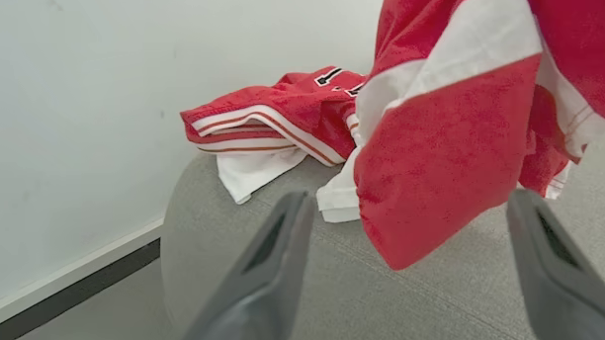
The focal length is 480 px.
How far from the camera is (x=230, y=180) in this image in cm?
50.8

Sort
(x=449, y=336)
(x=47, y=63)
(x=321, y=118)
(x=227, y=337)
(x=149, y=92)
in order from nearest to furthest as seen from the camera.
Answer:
(x=227, y=337) < (x=449, y=336) < (x=321, y=118) < (x=47, y=63) < (x=149, y=92)

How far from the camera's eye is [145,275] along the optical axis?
85.0 cm

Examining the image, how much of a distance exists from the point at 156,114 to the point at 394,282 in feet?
1.626

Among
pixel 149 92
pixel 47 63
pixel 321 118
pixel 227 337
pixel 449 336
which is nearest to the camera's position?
pixel 227 337

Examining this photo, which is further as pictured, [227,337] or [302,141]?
[302,141]

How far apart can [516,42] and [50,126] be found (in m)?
0.597

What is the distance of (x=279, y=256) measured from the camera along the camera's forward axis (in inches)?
3.70

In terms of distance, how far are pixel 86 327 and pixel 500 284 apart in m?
0.614

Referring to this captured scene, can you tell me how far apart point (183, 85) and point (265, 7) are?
19.7 cm

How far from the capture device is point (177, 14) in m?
0.726

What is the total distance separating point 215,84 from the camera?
830 millimetres

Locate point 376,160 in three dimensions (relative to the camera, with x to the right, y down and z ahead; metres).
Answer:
(0.039, -0.005, 0.255)

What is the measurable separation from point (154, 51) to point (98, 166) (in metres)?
0.177

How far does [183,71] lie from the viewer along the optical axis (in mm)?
775

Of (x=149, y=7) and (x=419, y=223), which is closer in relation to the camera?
(x=419, y=223)

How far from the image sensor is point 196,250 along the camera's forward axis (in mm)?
541

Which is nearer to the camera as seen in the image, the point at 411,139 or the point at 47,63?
the point at 411,139

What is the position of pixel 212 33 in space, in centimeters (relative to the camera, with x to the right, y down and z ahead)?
(-13.5, -21.2, 78.5)

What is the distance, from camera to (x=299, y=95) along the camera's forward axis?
479mm

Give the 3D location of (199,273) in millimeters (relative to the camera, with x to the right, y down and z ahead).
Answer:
(-106, 110, 542)

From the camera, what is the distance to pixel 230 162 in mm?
522

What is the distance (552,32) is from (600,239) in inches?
10.78
